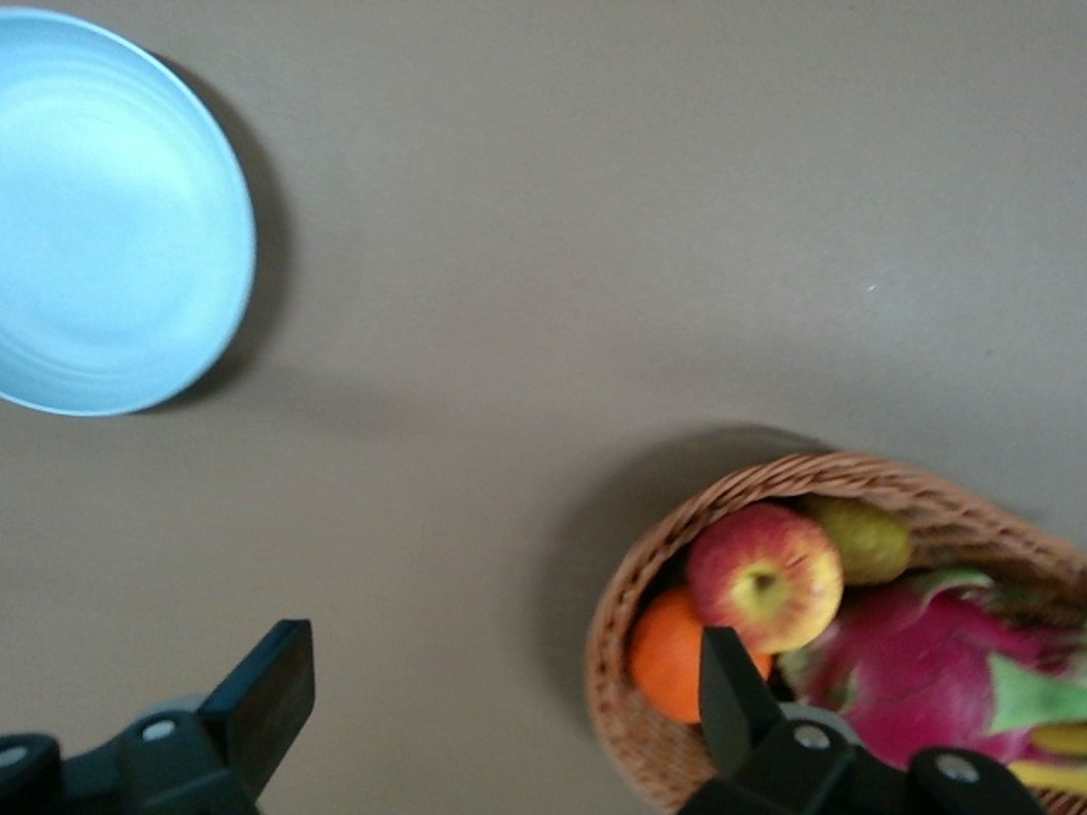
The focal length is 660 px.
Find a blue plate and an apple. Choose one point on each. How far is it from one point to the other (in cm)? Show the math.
Blue plate: at (126, 207), depth ≈ 34.9 cm
Apple: at (765, 564), depth ≈ 30.8 cm
Difference in the image plane ≈ 37.4 cm
Depth difference = 34.9 - 30.8 = 4.1 cm
Distance = √(difference in the image plane² + depth difference²) = √(37.4² + 4.1²) = 37.6 cm
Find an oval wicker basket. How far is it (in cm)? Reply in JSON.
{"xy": [960, 530], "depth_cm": 35.2}
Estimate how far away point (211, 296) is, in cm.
35.3
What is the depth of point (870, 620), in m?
0.346
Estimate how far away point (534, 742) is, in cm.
44.1
